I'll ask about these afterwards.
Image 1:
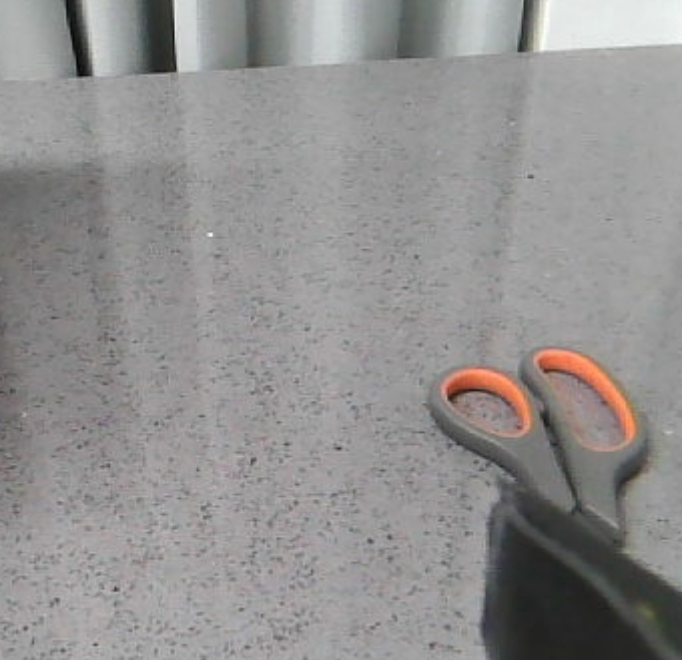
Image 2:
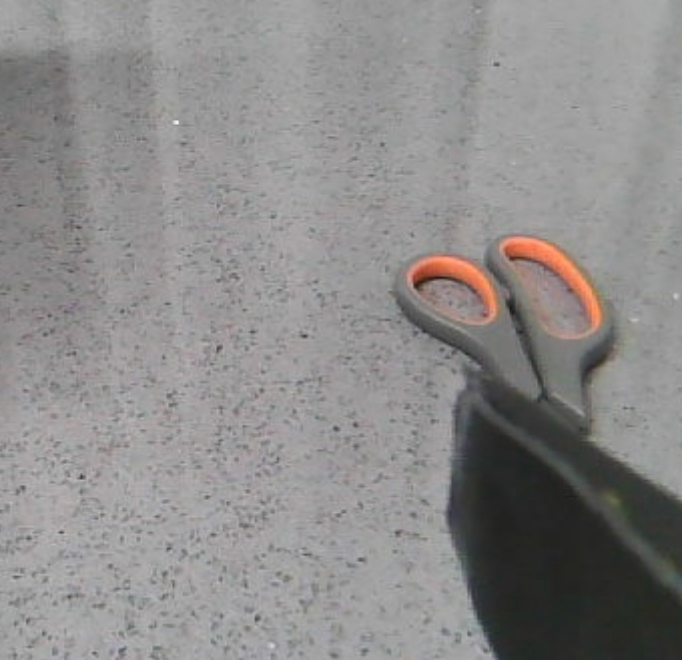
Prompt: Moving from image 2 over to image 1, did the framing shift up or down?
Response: Up

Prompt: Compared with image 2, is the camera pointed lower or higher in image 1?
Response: Higher

